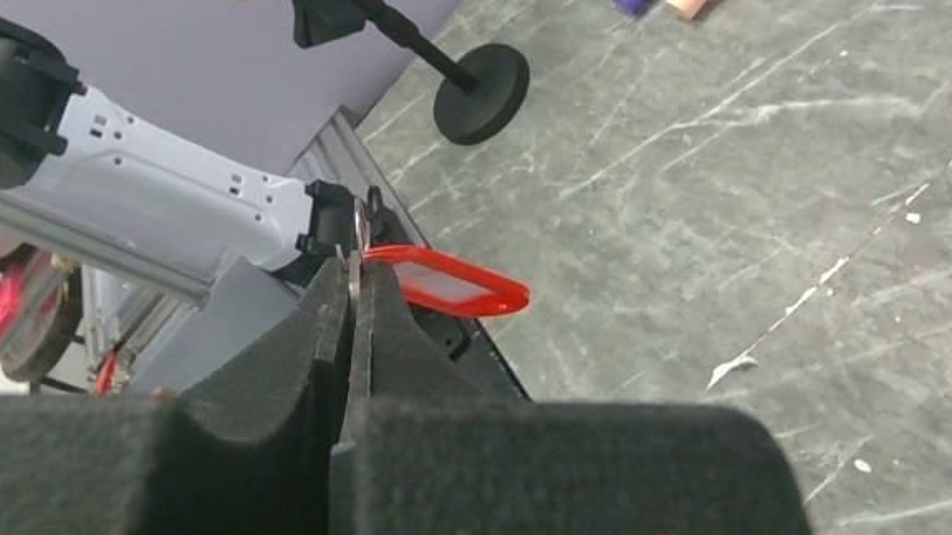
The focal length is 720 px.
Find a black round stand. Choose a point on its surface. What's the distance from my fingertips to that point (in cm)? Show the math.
Where the fingertips would meet: pixel (359, 272), depth ≈ 14.9 cm
Black round stand: pixel (474, 111), depth ≈ 70.1 cm
Forward = object depth - fingertip depth = 70.1 - 14.9 = 55.2 cm
Right of the fingertips ≈ 9.1 cm
Down from the fingertips ≈ -8.7 cm
Straight-line distance = √(forward² + right² + down²) = √(55.2² + 9.1² + (-8.7)²) = 56.6 cm
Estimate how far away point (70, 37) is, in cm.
73.7
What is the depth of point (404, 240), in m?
0.706
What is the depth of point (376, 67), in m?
0.873
